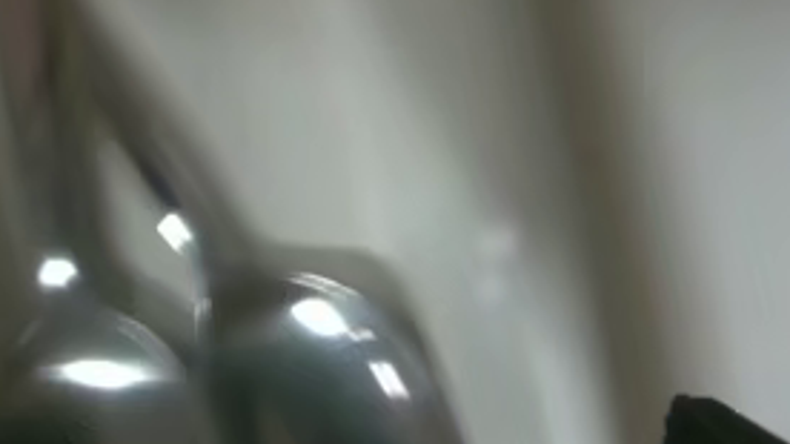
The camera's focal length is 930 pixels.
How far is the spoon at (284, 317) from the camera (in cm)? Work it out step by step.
True size ≈ 4.0 cm
Opposite edges: (182, 351), (394, 282)
Apparent size = √((394 − 182)² + (351 − 282)²) = 223 px
Depth = focal length × true size ÷ apparent size = 930 × 4.0 ÷ 223 = 16.7 cm
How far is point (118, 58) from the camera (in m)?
0.159
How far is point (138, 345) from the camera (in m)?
0.161
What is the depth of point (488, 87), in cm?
16.3
